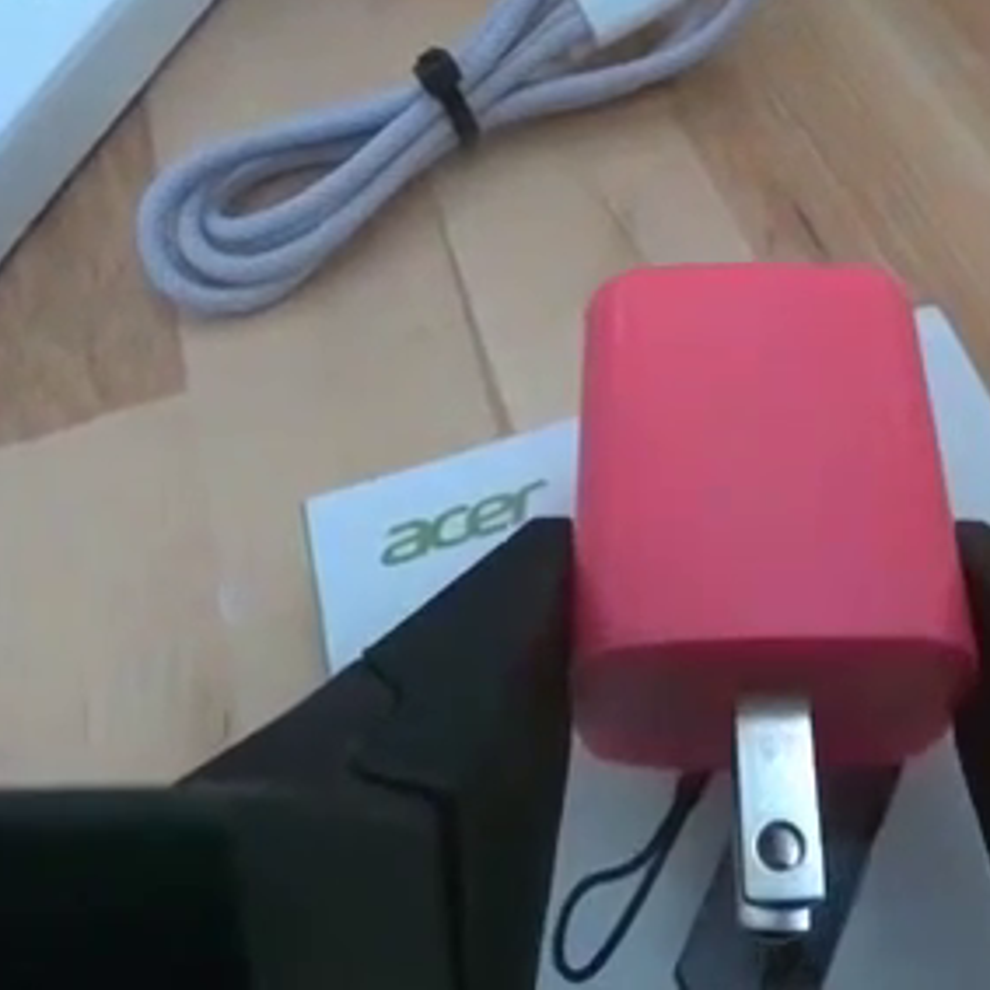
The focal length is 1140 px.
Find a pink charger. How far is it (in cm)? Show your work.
Location: (771, 564)
Opposite edges: (575, 598), (967, 598)
Size in the image = 967 - 575 = 392 px
True size: about 3.1 cm
Depth = focal length * true size / size in the image = 1140 * 3.1 / 392 = 9.0 cm
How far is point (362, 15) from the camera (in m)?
0.218
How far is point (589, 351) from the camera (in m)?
0.106
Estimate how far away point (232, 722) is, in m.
0.139
